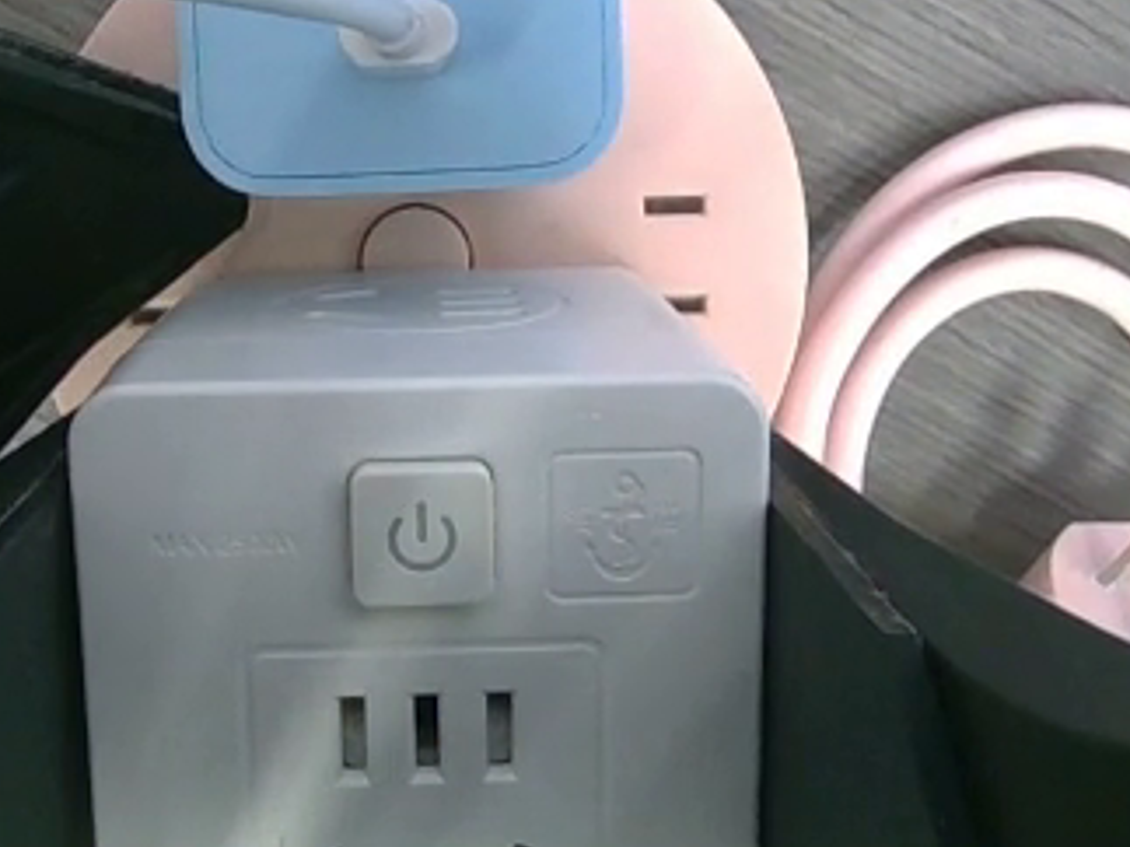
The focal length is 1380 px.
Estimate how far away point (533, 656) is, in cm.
11.3
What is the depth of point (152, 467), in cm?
11.2
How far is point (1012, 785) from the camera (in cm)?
6.9
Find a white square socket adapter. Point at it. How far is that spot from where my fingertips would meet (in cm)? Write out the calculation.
Where the fingertips would meet: pixel (427, 447), depth ≈ 14.9 cm
White square socket adapter: pixel (421, 530), depth ≈ 11.1 cm
Ahead = object depth − fingertip depth = 11.1 − 14.9 = -3.8 cm
Right of the fingertips ≈ 0.0 cm
Down from the fingertips ≈ 0.2 cm
Straight-line distance = √(ahead² + right² + down²) = √((-3.8)² + 0.0² + 0.2²) = 3.8 cm
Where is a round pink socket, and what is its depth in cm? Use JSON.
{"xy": [694, 197], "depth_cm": 17.3}
